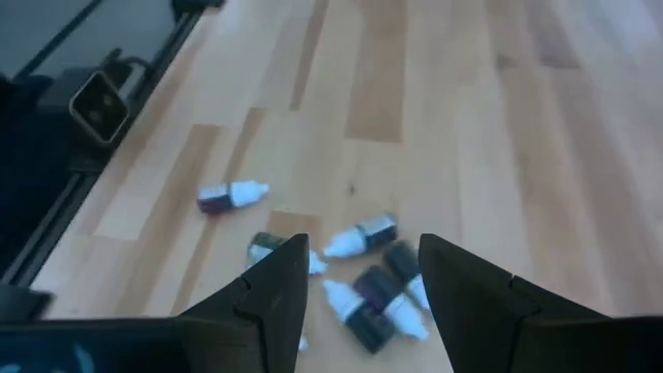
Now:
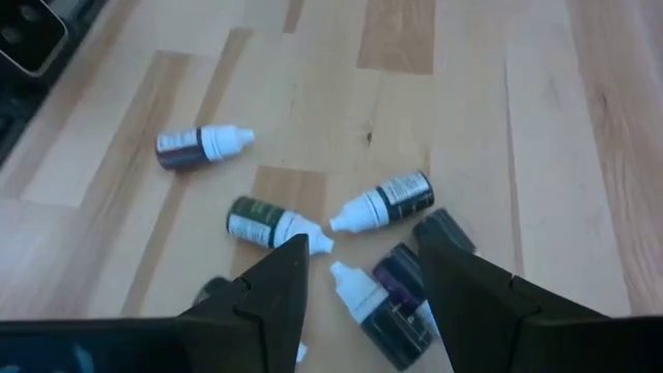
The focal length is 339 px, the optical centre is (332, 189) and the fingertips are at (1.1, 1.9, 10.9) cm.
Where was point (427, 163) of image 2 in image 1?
[396, 209]
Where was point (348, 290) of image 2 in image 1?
[336, 298]
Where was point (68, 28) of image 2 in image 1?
[130, 107]
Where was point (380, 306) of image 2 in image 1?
[358, 309]
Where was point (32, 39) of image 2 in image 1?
[108, 118]
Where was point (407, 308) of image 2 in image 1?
[376, 309]
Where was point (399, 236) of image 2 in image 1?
[373, 260]
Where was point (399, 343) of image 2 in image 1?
[372, 335]
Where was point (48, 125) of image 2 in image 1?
[112, 181]
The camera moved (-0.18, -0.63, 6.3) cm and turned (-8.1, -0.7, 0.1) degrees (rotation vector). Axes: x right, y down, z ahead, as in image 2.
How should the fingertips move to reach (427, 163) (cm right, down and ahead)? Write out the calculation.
Match in image 1: (396, 209)
Lens distortion: small
With the camera's turn undone = (396, 209) rotated by (8.1, 0.7, -0.1) degrees = (400, 161)
Shift in x = 400 − 427 = -27 px
Pixels from centre = 400 − 332 = 68 px
Depth = (focal length × move right − pixels from centre × move ahead) ÷ shift = (339 × (-0.18) − 68 × 6.3) ÷ (-27) = (-61.02 − 428.4) ÷ (-27) = -489.42 ÷ (-27) = 18.1 cm
Right of the camera = (x − centre x) × depth ÷ focal length = (427 − 332) × 18.1 ÷ 339 = 5.1 cm
Down from the camera = (y − centre y) × depth ÷ focal length = (163 − 189) × 18.1 ÷ 339 = -1.4 cm
Offset = (right, down, depth) − fingertips = (5.1, -1.4, 18.1) − (1.1, 1.9, 10.9) = (4.0, -3.3, 7.2) cm
Would the fingertips close on that exact spot? no
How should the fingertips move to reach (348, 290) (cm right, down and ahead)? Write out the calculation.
Match in image 1: (336, 298)
Lens distortion: small
With the camera's turn undone = (336, 298) rotated by (8.1, 0.7, -0.1) degrees = (340, 247)
Shift in y = 247 − 290 = -43 px
Pixels from centre = 247 − 189 = 58 px
Depth = (focal length × move down − pixels from centre × move ahead) ÷ shift = (339 × (-0.63) − 58 × 6.3) ÷ (-43) = (-213.57 − 365.4) ÷ (-43) = -578.97 ÷ (-43) = 13.5 cm
Right of the camera = (x − centre x) × depth ÷ focal length = (348 − 332) × 13.5 ÷ 339 = 0.6 cm
Down from the camera = (y − centre y) × depth ÷ focal length = (290 − 189) × 13.5 ÷ 339 = 4.0 cm
Offset = (right, down, depth) − fingertips = (0.6, 4.0, 13.5) − (1.1, 1.9, 10.9) = (-0.5, 2.1, 2.6) cm
Would the fingertips close on that exact spot? no
